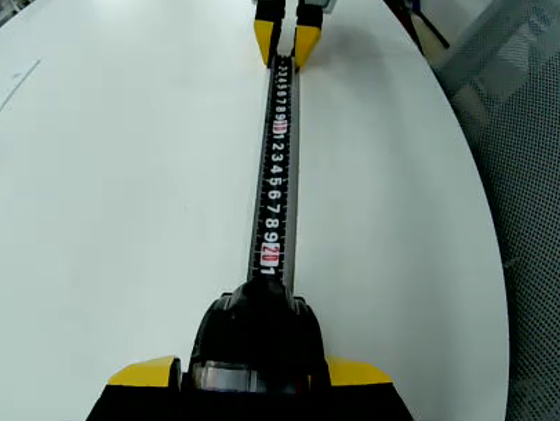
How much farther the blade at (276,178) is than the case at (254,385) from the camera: 13.0 cm.
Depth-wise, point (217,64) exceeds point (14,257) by 11.3 cm.
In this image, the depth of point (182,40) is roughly 30.7 cm.
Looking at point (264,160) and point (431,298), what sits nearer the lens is point (431,298).
